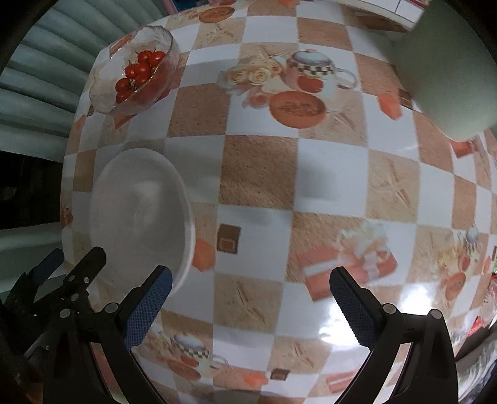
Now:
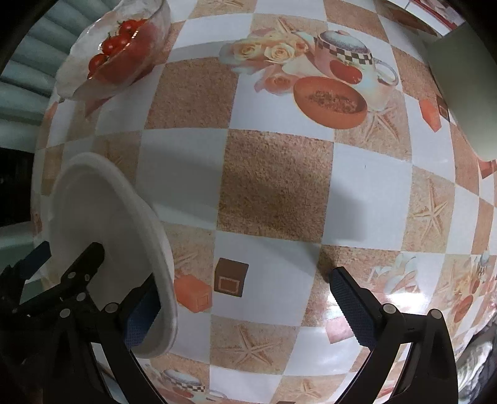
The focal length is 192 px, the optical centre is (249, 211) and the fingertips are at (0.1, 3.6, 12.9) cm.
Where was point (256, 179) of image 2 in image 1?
[244, 167]
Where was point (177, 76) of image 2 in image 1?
[188, 98]
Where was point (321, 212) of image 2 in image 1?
[291, 187]
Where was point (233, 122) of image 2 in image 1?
[228, 130]
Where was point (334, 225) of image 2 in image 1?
[302, 197]
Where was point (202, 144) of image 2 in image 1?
[206, 146]
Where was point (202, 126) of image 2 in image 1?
[207, 134]
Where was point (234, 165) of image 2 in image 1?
[229, 159]
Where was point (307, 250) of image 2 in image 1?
[282, 215]
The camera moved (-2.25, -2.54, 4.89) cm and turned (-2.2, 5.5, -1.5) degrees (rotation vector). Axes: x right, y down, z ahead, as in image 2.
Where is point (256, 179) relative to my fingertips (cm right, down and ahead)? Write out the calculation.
In image 1: (244, 167)
Lens distortion: small
With the camera's turn undone = (244, 167) rotated by (2.2, -5.5, 1.5) degrees = (227, 158)
Shift in x = 227 - 256 = -29 px
Pixels from centre = 227 - 249 = -22 px
Depth = (focal length * move right - pixels from centre * move ahead) / shift = (192 * (-2.25) - (-22) * 4.89) / (-29) = (-432 - (-107.58)) / (-29) = -324.42 / (-29) = 11.2 cm
Right of the camera = (x - centre x) * depth / focal length = (256 - 249) * 11.2 / 192 = 0.4 cm
Down from the camera = (y - centre y) * depth / focal length = (179 - 211) * 11.2 / 192 = -1.9 cm
Offset = (right, down, depth) - fingertips = (0.4, -1.9, 11.2) - (0.1, 3.6, 12.9) = (0.3, -5.5, -1.7) cm
Is that point where the fingertips would close? no
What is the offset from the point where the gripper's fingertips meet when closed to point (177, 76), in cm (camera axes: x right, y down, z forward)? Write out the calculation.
In image 1: (188, 98)
Lens distortion: too large to triangulate
Depth by eye ≈ 11.0 cm
Right of the camera ≈ -5.4 cm
Down from the camera ≈ -10.2 cm
Offset = (right, down, depth) - fingertips = (-5.4, -10.2, 11.0) - (0.1, 3.6, 12.9) = (-5.5, -13.8, -1.9) cm
Is that point where the fingertips would close? no
